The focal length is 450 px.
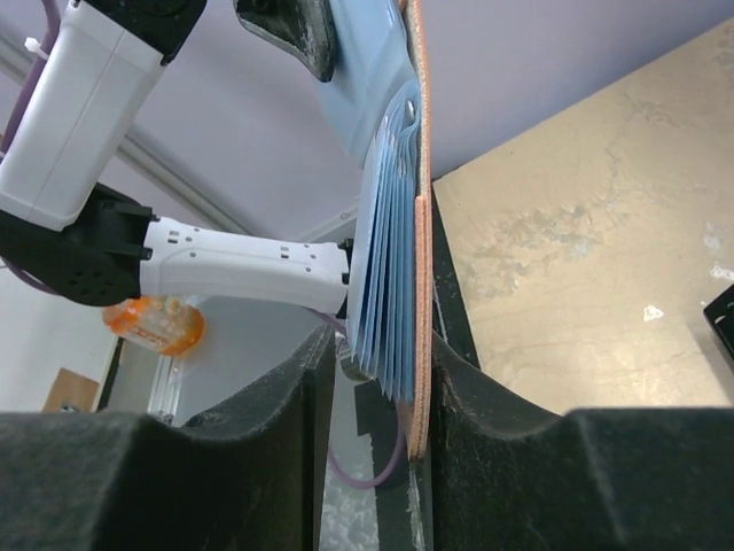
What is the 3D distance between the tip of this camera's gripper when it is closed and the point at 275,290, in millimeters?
321

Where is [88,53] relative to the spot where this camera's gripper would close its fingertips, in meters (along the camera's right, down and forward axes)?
(-0.173, -0.155, 0.121)

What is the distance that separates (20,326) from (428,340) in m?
2.983

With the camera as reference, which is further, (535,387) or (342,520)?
(342,520)

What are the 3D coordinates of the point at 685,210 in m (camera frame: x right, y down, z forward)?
(0.325, -0.074, 0.465)

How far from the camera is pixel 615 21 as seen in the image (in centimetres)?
57.6

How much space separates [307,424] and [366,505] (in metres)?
0.465

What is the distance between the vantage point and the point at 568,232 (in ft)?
1.747

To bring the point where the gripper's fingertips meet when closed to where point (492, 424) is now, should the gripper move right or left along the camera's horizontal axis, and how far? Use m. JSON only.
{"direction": "right", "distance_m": 0.019}

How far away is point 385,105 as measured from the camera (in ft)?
0.370

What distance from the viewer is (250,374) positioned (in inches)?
28.27

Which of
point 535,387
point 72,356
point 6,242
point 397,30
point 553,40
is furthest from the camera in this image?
point 72,356

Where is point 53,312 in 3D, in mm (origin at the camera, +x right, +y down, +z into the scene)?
(-1854, 180, 2566)

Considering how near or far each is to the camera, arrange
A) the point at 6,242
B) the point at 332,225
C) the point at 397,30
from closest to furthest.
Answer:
the point at 397,30, the point at 6,242, the point at 332,225

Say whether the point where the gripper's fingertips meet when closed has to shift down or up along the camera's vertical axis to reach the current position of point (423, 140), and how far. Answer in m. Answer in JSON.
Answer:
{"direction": "up", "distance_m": 0.046}

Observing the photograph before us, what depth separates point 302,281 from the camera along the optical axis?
0.454 m

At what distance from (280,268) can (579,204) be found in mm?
363

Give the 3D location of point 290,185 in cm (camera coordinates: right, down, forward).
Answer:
(-14.1, -16.1, 75.6)

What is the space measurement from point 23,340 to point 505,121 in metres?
2.729

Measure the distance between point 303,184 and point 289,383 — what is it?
0.696 m

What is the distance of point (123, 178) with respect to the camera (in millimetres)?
688

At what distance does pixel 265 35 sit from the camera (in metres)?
0.178

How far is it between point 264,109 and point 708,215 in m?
0.563

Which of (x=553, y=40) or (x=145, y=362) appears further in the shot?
(x=145, y=362)

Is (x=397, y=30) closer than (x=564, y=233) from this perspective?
Yes

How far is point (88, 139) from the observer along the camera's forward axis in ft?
1.020

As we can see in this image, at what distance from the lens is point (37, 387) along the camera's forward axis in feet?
7.602
